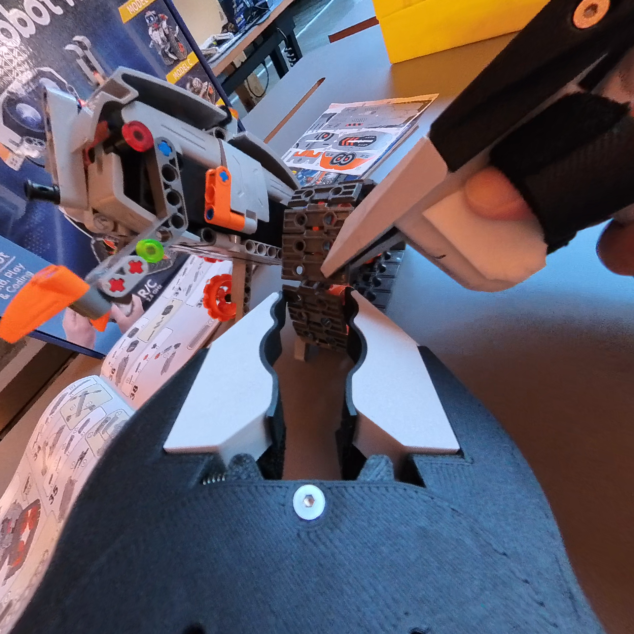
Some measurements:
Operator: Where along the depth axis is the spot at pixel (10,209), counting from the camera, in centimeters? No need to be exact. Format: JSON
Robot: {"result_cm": 21}
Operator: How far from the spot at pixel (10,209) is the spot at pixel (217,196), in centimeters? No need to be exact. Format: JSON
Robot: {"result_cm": 23}
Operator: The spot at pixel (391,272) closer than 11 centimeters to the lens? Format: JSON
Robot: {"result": false}
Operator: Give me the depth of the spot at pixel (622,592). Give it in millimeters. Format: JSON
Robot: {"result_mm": 86}
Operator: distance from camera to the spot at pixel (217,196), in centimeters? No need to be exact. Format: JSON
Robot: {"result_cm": 11}
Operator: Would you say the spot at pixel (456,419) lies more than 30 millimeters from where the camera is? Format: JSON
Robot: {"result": true}
